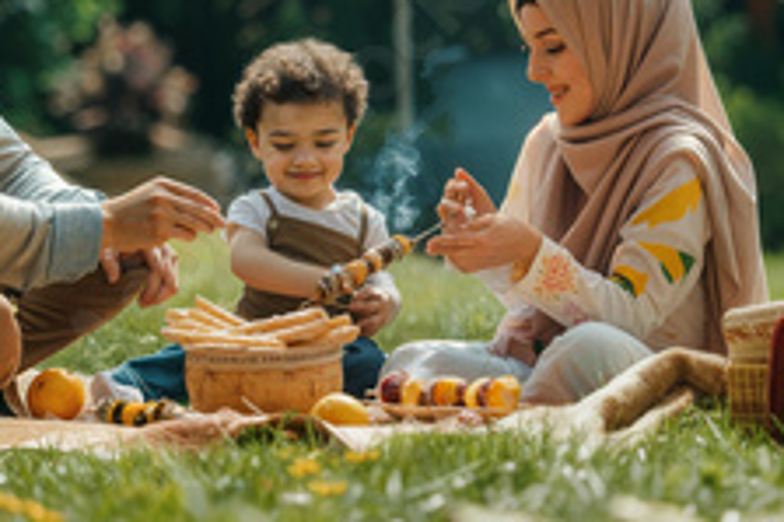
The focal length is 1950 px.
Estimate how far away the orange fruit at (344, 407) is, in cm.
423.4
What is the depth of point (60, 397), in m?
4.711
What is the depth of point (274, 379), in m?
4.402
